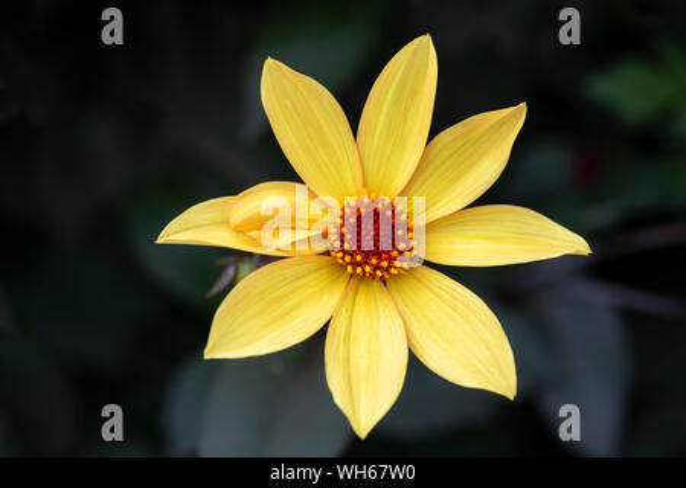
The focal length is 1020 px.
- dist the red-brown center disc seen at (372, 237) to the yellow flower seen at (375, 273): 0.3 in
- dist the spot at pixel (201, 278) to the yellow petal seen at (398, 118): 3.5 in
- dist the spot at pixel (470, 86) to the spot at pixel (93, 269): 5.4 in
